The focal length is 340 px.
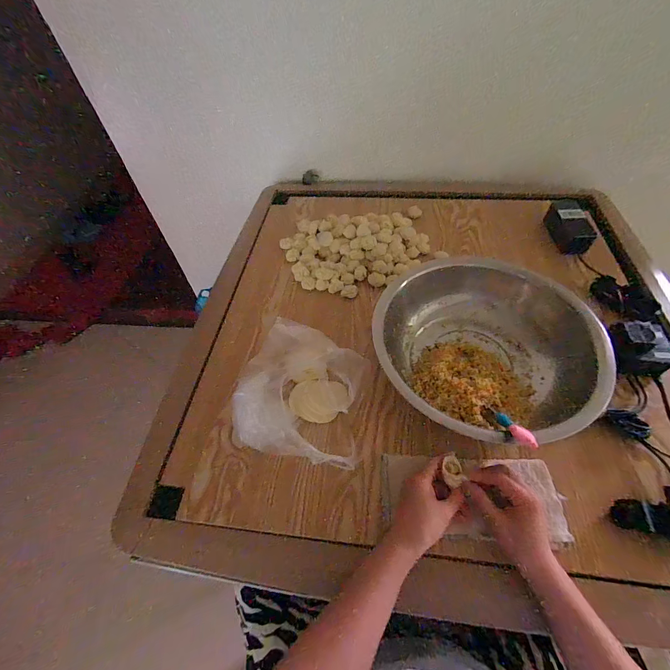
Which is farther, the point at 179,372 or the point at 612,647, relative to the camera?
the point at 179,372

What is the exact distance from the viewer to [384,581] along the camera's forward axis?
1.257ft

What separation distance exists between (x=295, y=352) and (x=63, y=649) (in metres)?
0.421

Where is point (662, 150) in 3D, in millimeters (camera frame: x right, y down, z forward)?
(1104, -622, 1131)

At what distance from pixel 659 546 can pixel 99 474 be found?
720mm

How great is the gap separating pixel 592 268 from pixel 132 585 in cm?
94.7

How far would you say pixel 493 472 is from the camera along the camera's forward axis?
420 mm

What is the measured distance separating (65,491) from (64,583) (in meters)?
0.095

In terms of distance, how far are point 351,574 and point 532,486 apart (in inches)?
10.36

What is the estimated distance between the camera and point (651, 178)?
1190 mm

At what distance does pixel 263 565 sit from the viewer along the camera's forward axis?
421mm

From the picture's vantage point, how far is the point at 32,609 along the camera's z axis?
334mm

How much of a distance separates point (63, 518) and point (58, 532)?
0.015m

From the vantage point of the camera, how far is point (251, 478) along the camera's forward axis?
49.0 cm

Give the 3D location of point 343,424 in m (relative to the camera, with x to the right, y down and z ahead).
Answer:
(0.013, 0.139, 0.524)

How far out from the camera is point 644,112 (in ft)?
3.658

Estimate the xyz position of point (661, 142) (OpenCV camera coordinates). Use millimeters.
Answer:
(1087, -642, 1117)

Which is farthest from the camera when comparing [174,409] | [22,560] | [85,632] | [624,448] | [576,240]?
[576,240]

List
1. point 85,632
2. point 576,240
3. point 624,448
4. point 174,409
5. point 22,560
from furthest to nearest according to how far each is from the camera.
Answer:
point 576,240, point 174,409, point 624,448, point 85,632, point 22,560

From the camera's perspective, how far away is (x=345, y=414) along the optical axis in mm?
528

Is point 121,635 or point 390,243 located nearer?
point 121,635

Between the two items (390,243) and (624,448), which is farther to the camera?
(390,243)

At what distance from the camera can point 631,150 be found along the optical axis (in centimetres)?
119.5
